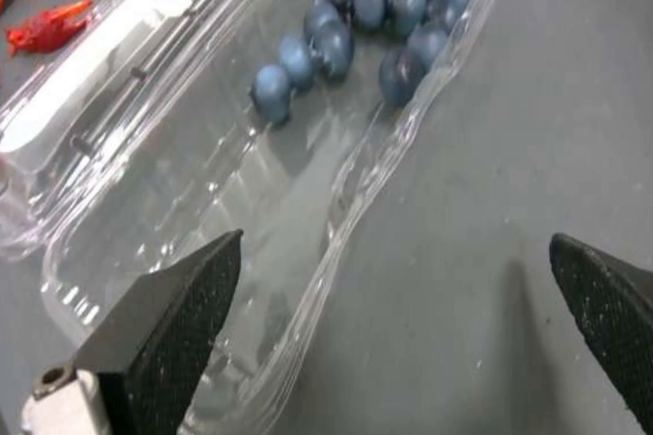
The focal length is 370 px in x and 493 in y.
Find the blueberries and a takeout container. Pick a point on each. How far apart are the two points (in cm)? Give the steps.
Blueberries: pixel (363, 18), depth ≈ 19.0 cm
Takeout container: pixel (248, 180), depth ≈ 16.8 cm
Offset in the image plane ≈ 8.3 cm
Depth offset = 19.0 - 16.8 = 2.2 cm
Total distance = √(offset in the image plane² + depth offset²) = √(8.3² + 2.2²) = 8.6 cm
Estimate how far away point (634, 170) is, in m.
0.152
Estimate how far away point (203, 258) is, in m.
0.099
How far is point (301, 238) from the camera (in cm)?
15.2
